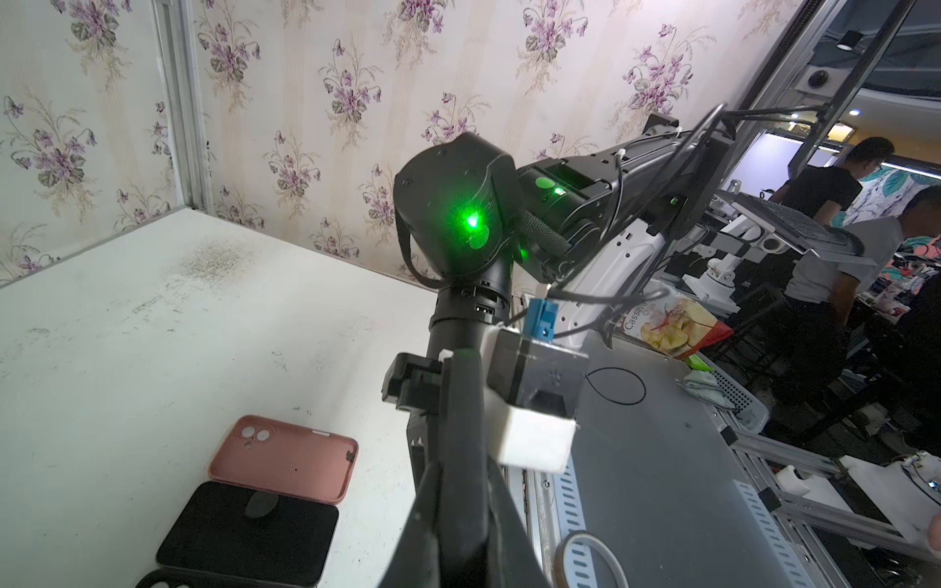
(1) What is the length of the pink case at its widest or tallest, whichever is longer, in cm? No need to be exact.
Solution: 15
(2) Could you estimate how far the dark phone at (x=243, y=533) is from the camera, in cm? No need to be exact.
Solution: 33
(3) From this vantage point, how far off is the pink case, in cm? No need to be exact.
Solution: 40
